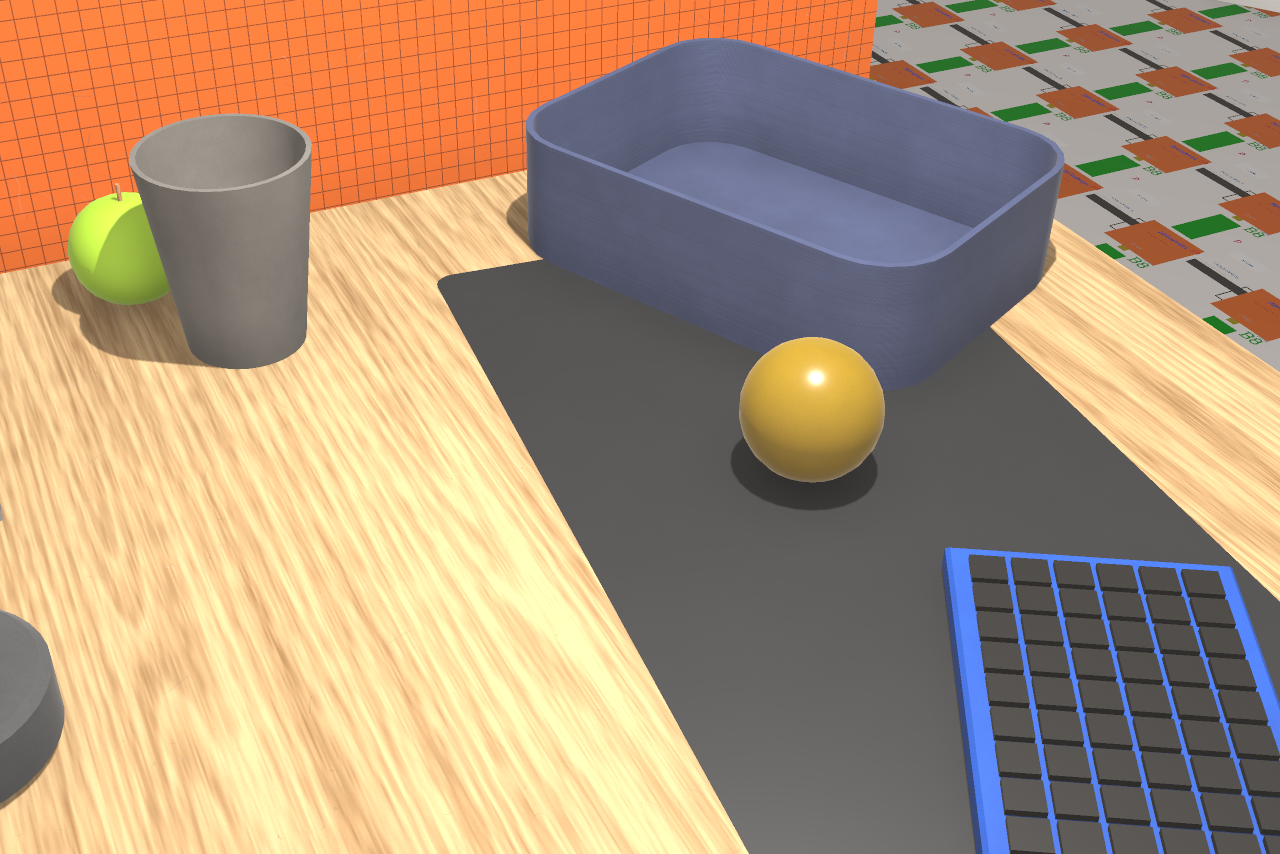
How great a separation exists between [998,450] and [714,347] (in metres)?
0.170

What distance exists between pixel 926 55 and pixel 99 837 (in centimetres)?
282.5

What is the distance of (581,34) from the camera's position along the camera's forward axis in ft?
3.470

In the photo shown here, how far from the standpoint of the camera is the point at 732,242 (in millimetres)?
853

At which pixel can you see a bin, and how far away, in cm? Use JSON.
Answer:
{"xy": [802, 183], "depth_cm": 104.1}

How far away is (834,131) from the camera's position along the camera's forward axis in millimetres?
1030

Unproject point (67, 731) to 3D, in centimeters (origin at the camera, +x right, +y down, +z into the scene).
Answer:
(-23.1, 12.3, 63.6)

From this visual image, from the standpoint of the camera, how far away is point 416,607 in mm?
701

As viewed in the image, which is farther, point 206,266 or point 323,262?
point 323,262

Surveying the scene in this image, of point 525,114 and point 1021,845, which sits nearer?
point 1021,845

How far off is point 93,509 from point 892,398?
0.410 m

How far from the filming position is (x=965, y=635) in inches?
26.52

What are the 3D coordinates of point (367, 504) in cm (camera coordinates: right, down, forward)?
(-13.1, 3.7, 76.0)

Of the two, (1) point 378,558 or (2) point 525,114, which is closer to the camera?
(1) point 378,558

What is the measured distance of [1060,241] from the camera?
99.1 cm

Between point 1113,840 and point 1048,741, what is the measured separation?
0.170ft

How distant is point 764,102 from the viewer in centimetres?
105.6

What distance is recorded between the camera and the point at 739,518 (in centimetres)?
75.7
